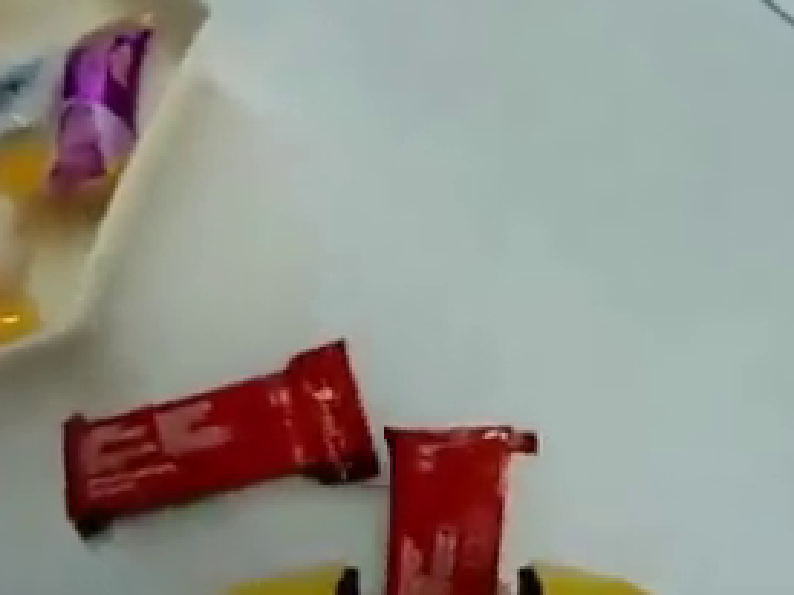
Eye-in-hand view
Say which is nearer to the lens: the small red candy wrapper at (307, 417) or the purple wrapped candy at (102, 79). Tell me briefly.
That would be the small red candy wrapper.
